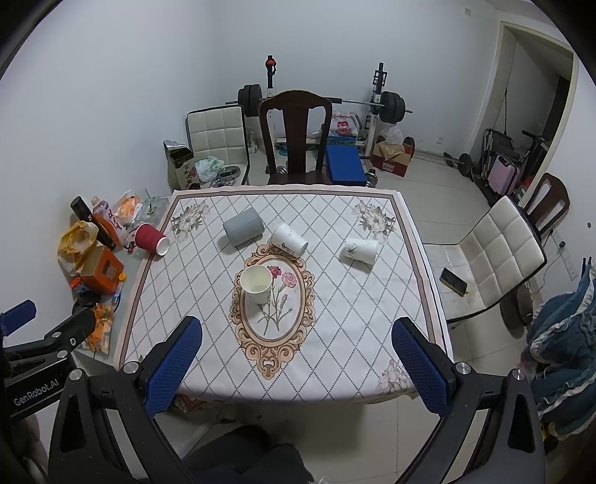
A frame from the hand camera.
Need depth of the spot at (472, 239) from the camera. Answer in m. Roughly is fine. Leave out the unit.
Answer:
0.94
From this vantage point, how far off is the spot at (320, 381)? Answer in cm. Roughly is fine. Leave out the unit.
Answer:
45
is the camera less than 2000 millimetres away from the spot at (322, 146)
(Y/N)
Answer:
Y.
